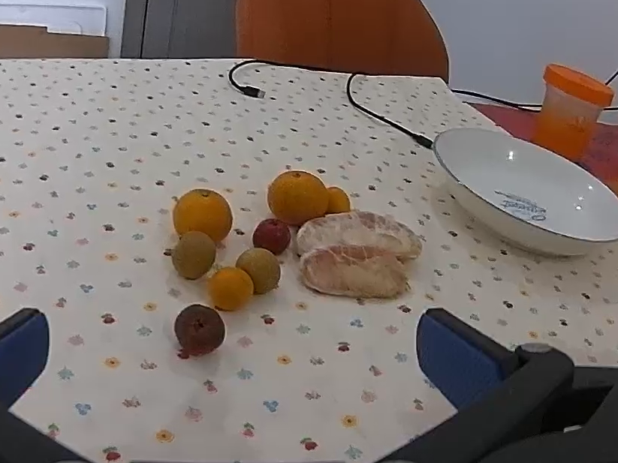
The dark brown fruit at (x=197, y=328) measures 2.5 centimetres across.
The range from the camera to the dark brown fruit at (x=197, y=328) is 27.7 centimetres.
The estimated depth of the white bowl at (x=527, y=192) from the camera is 51.9 centimetres.
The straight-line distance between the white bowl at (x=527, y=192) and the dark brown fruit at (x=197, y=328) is 40.3 centimetres.
